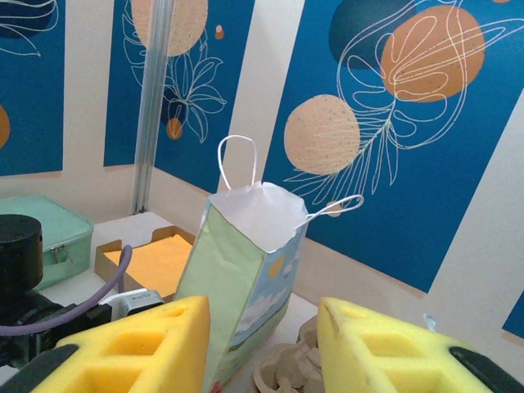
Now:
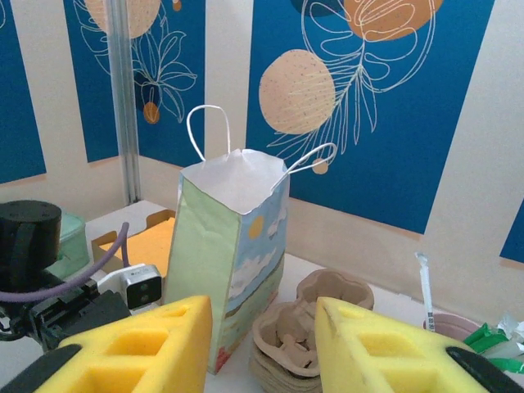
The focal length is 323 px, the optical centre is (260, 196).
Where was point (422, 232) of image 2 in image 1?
[427, 291]
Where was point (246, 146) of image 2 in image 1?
[264, 177]
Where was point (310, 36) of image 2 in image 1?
[344, 85]
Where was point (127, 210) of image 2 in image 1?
[133, 219]
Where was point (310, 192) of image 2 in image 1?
[320, 233]
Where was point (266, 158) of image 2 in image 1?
[287, 195]
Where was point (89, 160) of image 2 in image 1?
[105, 164]
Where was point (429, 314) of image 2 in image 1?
hidden
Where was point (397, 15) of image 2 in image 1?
[430, 80]
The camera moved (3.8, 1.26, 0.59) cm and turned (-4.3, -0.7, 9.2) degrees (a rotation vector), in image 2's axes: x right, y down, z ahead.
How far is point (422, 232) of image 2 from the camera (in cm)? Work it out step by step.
Same point in image 1: (427, 291)
Lens distortion: small
Corrected for the turn = (427, 291) rotated by (4.3, 0.7, -9.2) degrees = (440, 238)
Shift in x = 440 − 422 = 18 px
Pixels from centre = 440 − 260 = 180 px
Depth = (focal length × move right − pixels from centre × move ahead) ÷ shift = (323 × 3.8 − 180 × 0.59) ÷ 18 = (1227.4 − 106.2) ÷ 18 = 1121.2 ÷ 18 = 62.3 cm
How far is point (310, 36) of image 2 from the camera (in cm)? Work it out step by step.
Same point in image 1: (344, 85)
Lens distortion: small
Corrected for the turn = (344, 85) rotated by (4.3, 0.7, -9.2) degrees = (329, 44)
Shift in x = 329 − 310 = 19 px
Pixels from centre = 329 − 260 = 69 px
Depth = (focal length × move right − pixels from centre × move ahead) ÷ shift = (323 × 3.8 − 69 × 0.59) ÷ 19 = (1227.4 − 40.71) ÷ 19 = 1186.69 ÷ 19 = 62.5 cm
